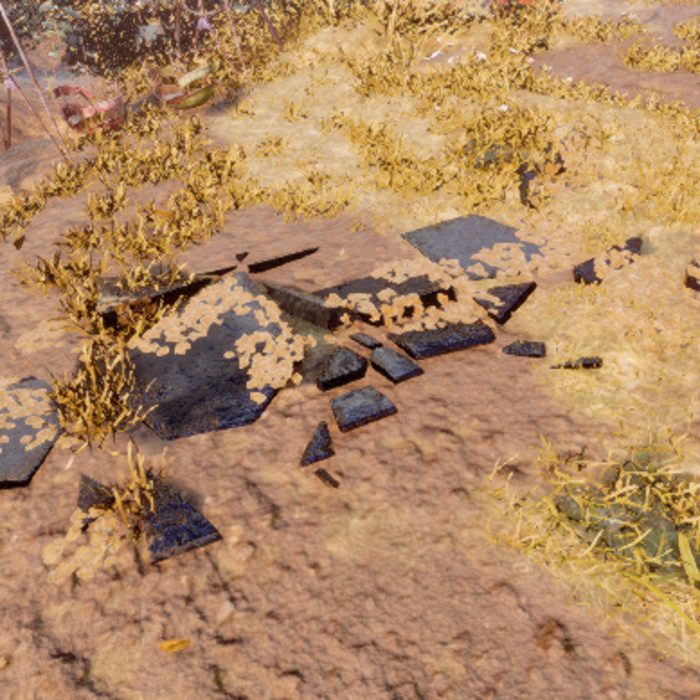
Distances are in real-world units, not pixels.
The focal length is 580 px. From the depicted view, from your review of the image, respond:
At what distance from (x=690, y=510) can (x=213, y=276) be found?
6.41m

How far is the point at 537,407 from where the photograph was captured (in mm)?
6457

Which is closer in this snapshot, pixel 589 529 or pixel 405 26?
pixel 589 529

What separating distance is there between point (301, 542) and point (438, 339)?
3051 mm

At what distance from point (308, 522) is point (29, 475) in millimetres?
2918

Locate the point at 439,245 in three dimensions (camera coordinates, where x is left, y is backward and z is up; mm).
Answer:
(-1331, -8972, 1628)

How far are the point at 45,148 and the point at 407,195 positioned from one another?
9.46 m

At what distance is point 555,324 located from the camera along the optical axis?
286 inches

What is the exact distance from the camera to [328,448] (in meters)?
5.82

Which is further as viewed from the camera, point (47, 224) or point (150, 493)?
point (47, 224)

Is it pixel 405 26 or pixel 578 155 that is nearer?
pixel 578 155

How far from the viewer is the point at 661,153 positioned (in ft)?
33.3

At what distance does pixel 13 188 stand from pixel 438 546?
475 inches

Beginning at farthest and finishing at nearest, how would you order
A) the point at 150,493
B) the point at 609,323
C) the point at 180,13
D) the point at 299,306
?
the point at 180,13, the point at 299,306, the point at 609,323, the point at 150,493

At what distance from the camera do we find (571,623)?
187 inches

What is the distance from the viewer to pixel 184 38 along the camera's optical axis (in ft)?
70.3

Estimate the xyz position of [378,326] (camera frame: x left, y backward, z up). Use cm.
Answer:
(-33, -751, 32)

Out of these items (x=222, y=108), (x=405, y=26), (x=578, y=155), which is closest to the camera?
(x=578, y=155)

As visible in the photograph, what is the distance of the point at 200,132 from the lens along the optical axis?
13243 mm

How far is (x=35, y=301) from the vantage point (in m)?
8.18

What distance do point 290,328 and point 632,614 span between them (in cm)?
442

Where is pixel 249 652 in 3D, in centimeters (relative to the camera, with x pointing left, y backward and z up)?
(80, -450, -231)

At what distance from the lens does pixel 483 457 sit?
5937 millimetres
